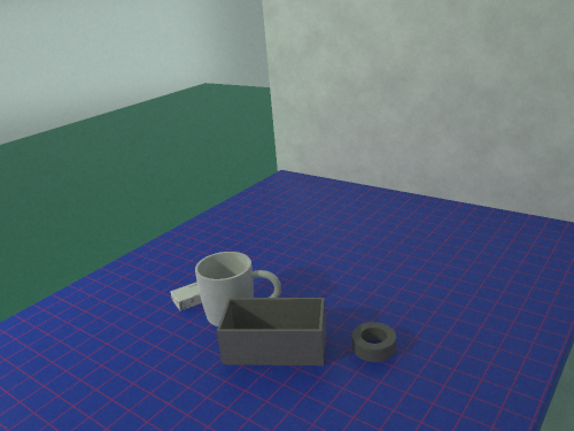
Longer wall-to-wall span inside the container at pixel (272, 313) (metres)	0.121
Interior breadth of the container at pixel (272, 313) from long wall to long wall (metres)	0.064
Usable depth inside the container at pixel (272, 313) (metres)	0.049
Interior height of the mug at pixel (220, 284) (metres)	0.074
